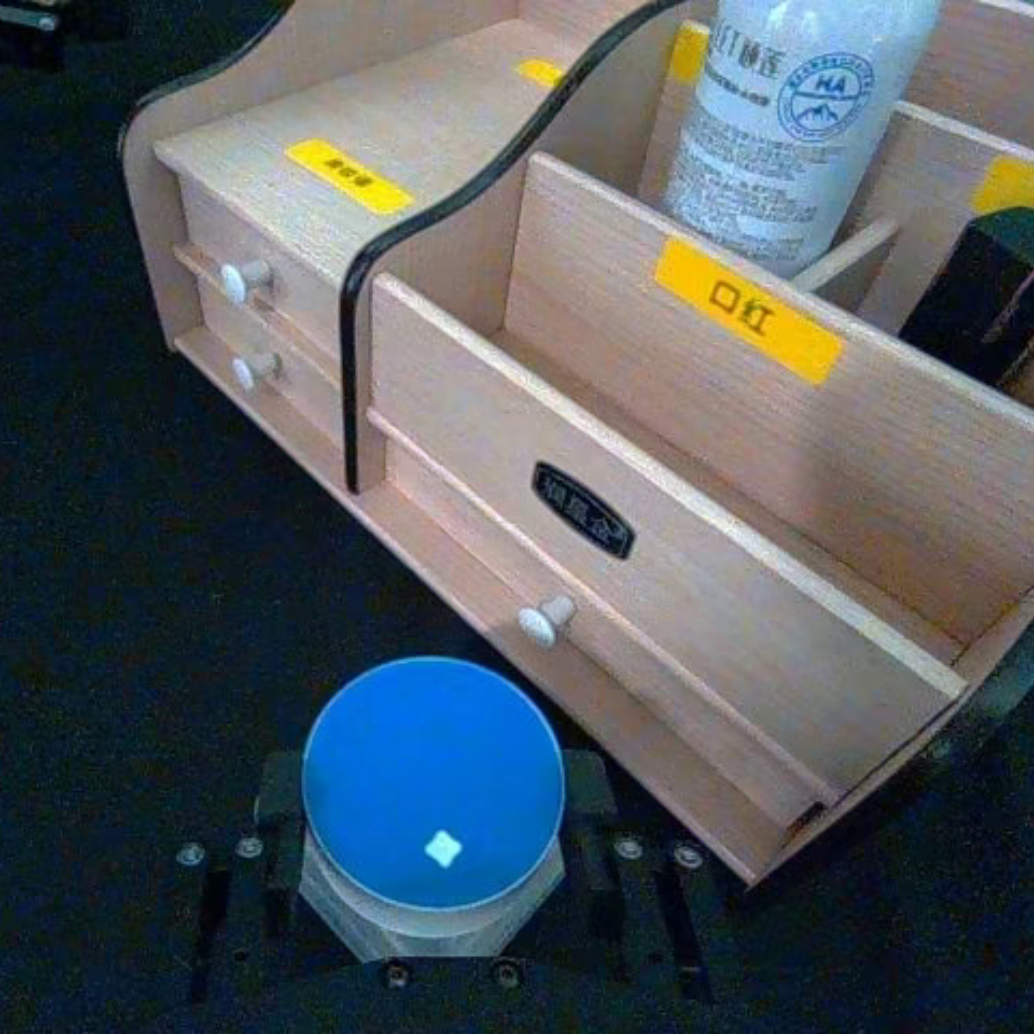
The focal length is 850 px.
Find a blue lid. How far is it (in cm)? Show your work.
Position in the image: (434, 785)
Edge pixels: (304, 783), (563, 783)
Apparent span = 563 - 304 = 259 px
Real span ≈ 4.6 cm
Distance = focal length * real span / apparent span = 850 * 4.6 / 259 = 15.1 cm
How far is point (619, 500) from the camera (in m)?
0.188
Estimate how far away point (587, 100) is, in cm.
23.5
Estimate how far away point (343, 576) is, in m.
0.268
